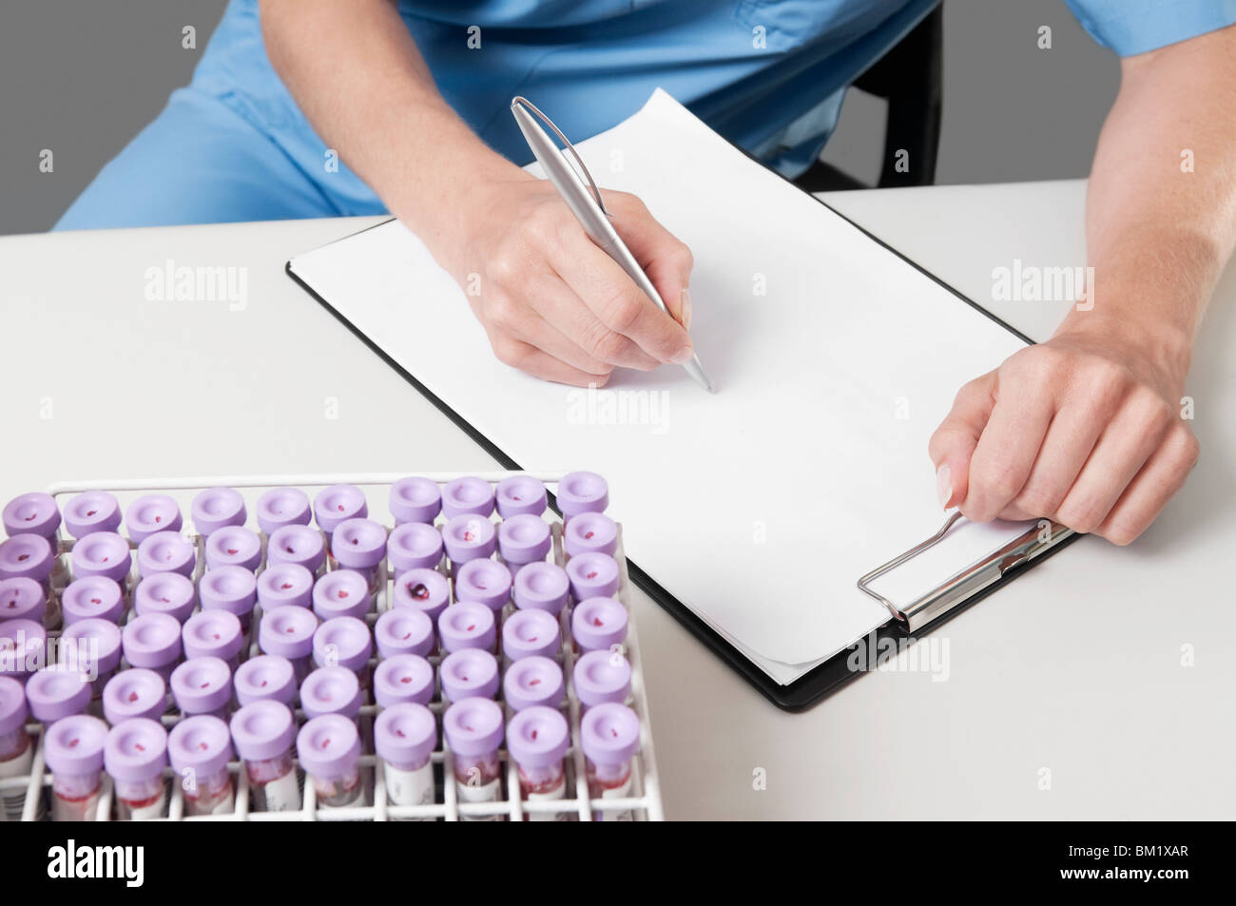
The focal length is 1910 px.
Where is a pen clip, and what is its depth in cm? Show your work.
Location: (567, 147)
Opposite edges: (520, 95), (612, 215)
Size in the image = √((612 − 520)² + (215 − 95)²) = 151 px
Real size ≈ 6.2 cm
Depth = focal length × real size / size in the image = 1910 × 6.2 / 151 = 78.4 cm
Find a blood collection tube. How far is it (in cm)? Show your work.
Location: (267, 754)
Opposite edges: (258, 701), (279, 811)
Size in the image = √((279 − 258)² + (811 − 701)²) = 112 px
Real size ≈ 3.3 cm
Depth = focal length × real size / size in the image = 1910 × 3.3 / 112 = 56.3 cm
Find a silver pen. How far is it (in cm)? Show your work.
Location: (588, 205)
Opposite edges: (515, 99), (711, 391)
Size in the image = √((711 − 515)² + (391 − 99)²) = 352 px
Real size ≈ 13.6 cm
Depth = focal length × real size / size in the image = 1910 × 13.6 / 352 = 73.8 cm
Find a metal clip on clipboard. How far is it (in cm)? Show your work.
Location: (967, 576)
Opposite edges: (882, 604), (1071, 530)
Size in the image = √((1071 − 882)² + (604 − 530)²) = 203 px
Real size ≈ 7.3 cm
Depth = focal length × real size / size in the image = 1910 × 7.3 / 203 = 68.7 cm
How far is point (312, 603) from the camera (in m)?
0.594
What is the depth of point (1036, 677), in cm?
66.4
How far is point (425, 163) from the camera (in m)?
0.852
